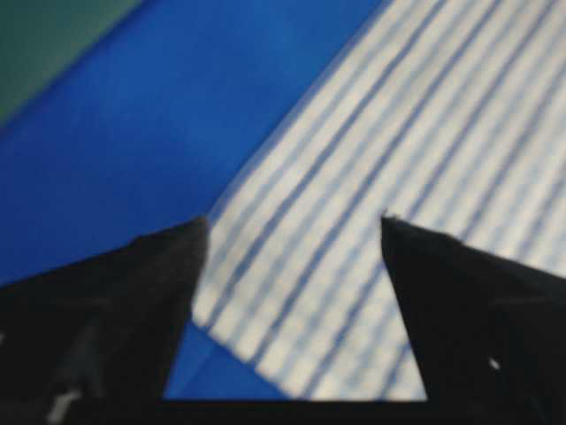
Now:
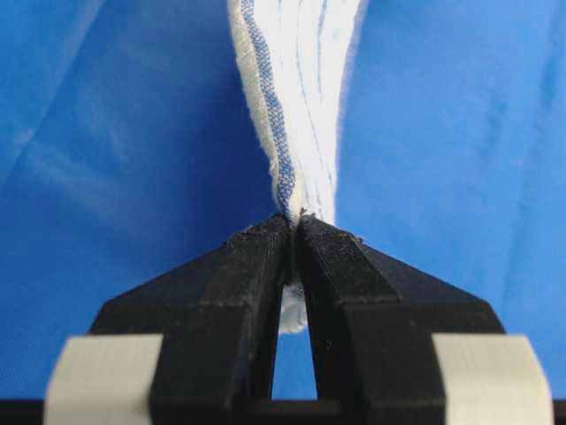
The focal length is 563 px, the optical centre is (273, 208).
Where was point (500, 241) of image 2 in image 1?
out of view
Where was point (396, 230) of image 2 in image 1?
out of view
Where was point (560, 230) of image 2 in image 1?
out of view
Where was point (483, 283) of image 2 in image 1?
out of view
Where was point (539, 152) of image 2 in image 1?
out of view
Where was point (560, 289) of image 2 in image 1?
out of view
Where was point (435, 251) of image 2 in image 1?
out of view
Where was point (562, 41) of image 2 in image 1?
out of view
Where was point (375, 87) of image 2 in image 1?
out of view
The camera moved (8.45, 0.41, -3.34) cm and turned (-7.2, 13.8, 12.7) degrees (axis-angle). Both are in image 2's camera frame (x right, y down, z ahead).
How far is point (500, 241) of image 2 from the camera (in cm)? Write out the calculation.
In image 1: out of view, so can't triangulate
Depth by eye ~ 34.4 cm
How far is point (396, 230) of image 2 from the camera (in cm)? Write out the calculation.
In image 1: out of view, so can't triangulate
Depth by eye ~ 33.8 cm
